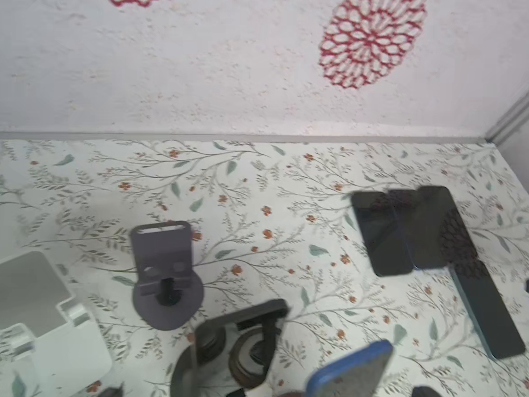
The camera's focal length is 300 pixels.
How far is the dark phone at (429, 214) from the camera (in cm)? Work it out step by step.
Actual span ≈ 14.2 cm
Opposite edges: (420, 187), (446, 264)
Apparent span = sqrt((446 - 420)^2 + (264 - 187)^2) = 81 px
Depth = focal length * actual span / apparent span = 300 * 14.2 / 81 = 52.6 cm
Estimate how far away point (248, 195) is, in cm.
47.0
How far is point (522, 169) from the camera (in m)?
0.708
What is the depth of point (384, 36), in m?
0.472
